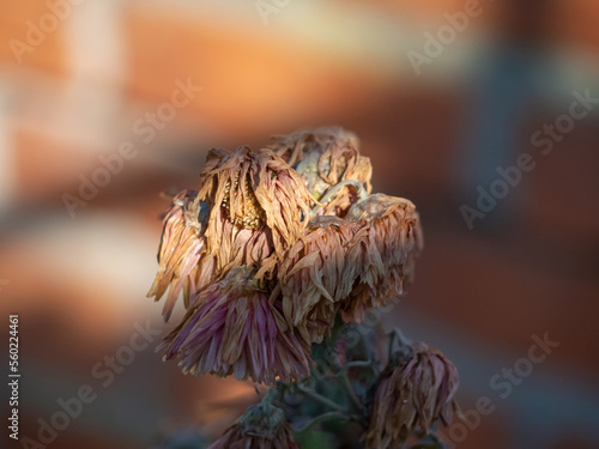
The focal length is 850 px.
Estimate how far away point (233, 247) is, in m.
0.253
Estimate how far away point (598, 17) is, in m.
0.341
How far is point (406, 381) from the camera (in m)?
0.271
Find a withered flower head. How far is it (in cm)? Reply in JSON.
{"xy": [237, 334], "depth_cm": 23.6}
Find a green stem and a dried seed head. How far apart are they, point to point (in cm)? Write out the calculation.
Green stem: at (337, 190), depth ≈ 27.0 cm
Dried seed head: at (252, 204), depth ≈ 24.7 cm
Gap across the image ≈ 2.6 cm
Depth gap = 27.0 - 24.7 = 2.3 cm
Distance = √(gap across the image² + depth gap²) = √(2.6² + 2.3²) = 3.5 cm
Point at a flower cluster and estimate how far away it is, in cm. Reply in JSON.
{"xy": [280, 255], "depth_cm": 24.5}
